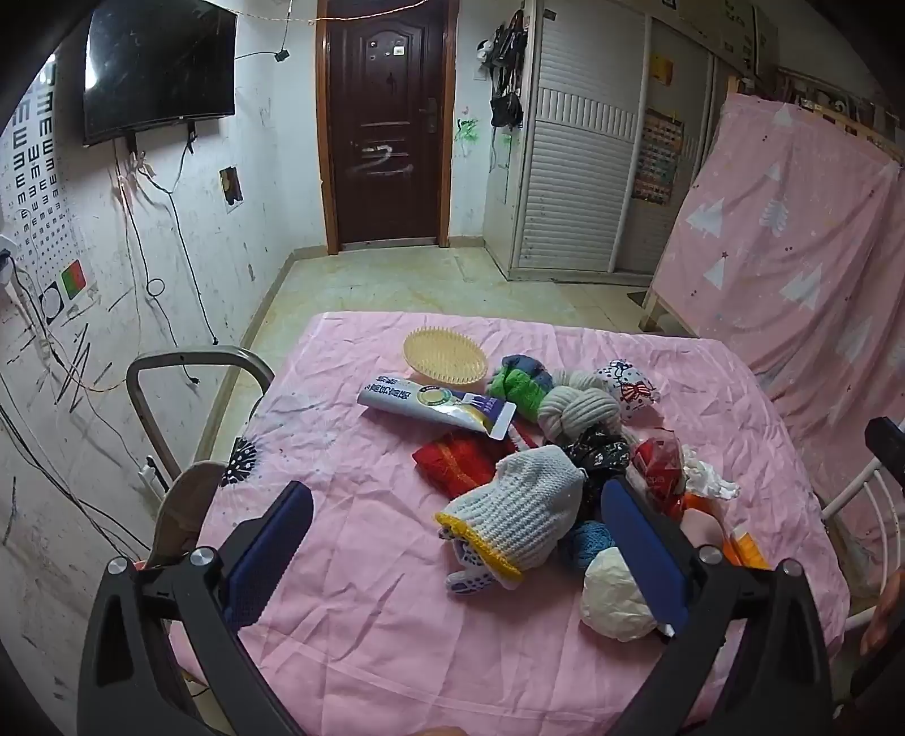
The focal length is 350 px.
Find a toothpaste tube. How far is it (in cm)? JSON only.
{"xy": [475, 412], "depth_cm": 25.0}
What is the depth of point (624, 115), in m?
1.387
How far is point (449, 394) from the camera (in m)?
0.268
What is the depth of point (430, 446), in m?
0.250
